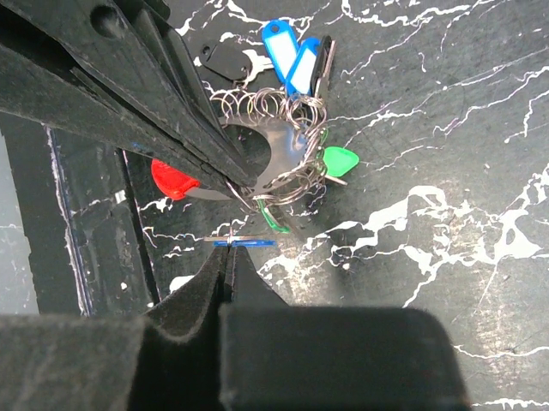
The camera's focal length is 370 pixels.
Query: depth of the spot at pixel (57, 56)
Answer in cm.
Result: ~10.8cm
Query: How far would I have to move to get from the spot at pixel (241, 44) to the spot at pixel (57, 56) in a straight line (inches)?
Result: ~7.6in
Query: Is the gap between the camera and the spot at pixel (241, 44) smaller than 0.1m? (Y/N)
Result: N
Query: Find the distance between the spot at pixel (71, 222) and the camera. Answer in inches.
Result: ~12.5in
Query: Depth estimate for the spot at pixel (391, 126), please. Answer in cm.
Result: ~24.5cm
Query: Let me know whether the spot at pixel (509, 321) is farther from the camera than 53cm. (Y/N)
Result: N
